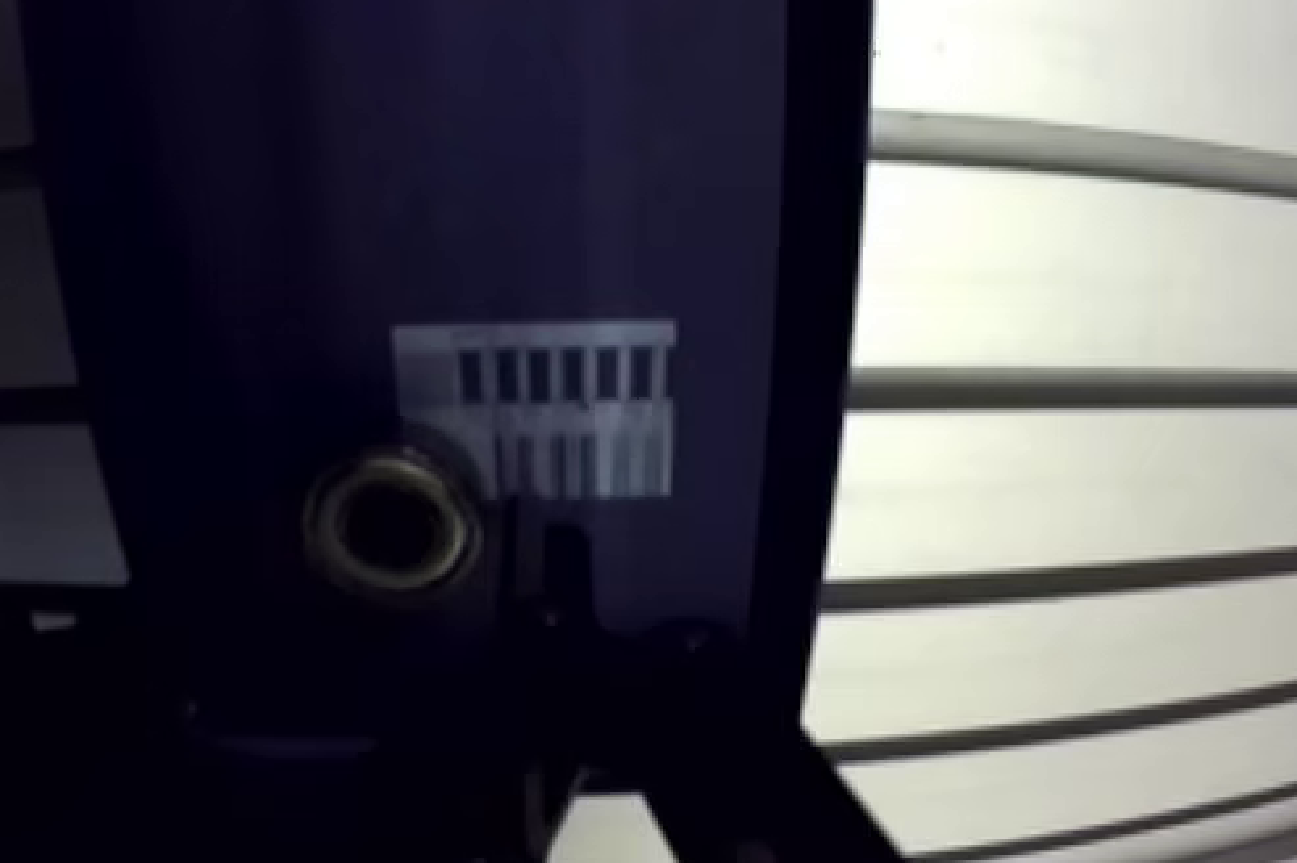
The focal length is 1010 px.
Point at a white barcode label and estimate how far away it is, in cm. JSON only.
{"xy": [545, 393], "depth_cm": 18.2}
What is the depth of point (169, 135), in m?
0.159
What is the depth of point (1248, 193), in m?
0.170
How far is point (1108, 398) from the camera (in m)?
0.194
